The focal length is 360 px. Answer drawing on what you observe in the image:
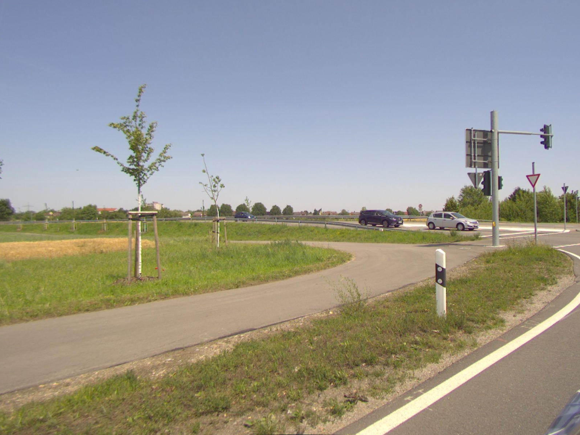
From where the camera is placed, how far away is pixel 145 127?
31.8ft

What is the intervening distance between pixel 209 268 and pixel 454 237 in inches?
587

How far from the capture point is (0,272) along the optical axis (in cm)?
1221

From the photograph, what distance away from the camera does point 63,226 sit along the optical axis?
80.9 m

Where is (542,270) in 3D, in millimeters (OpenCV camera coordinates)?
(6507, 1317, 9085)

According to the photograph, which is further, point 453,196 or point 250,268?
point 453,196

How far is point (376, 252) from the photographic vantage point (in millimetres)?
15614

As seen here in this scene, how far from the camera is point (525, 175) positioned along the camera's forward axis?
13.9 m

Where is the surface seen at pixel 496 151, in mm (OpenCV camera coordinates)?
(9511, -2937, 16294)

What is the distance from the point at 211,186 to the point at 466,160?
42.3 ft

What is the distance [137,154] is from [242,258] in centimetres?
543

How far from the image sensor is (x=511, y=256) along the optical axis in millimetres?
10978

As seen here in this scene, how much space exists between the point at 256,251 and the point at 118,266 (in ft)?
17.4

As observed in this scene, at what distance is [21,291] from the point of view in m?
8.32

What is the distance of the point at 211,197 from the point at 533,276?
1519cm

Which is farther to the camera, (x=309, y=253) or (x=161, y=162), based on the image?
(x=309, y=253)

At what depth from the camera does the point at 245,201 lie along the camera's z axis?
72098mm

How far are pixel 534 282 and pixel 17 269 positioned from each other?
1560 centimetres

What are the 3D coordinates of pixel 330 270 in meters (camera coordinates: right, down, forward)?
(1.26, 1.57, 11.04)

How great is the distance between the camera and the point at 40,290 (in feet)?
29.1

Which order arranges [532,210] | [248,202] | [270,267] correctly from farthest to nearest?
1. [248,202]
2. [532,210]
3. [270,267]

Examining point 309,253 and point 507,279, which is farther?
point 309,253

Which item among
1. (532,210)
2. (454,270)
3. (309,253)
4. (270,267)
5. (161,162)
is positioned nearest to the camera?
(161,162)
